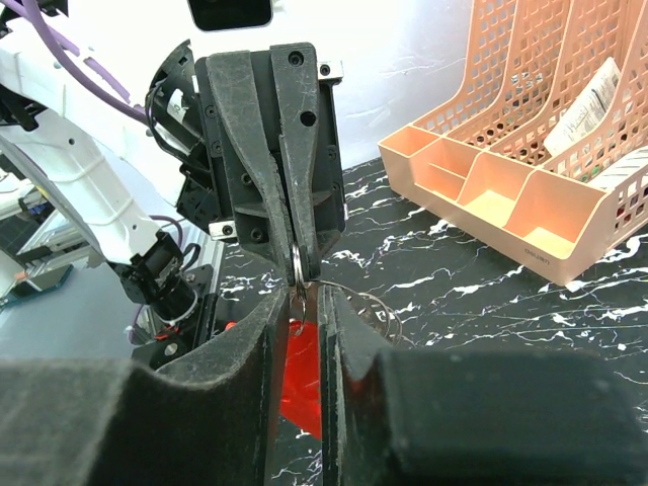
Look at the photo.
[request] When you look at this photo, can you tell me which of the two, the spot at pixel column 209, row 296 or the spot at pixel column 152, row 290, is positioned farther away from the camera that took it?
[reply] the spot at pixel column 209, row 296
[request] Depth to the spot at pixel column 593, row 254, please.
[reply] approximately 0.425 meters
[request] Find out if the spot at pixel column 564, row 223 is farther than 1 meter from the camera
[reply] no
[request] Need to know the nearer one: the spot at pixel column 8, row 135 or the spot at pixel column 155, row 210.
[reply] the spot at pixel column 8, row 135
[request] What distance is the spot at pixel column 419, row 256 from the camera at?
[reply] approximately 0.535 meters
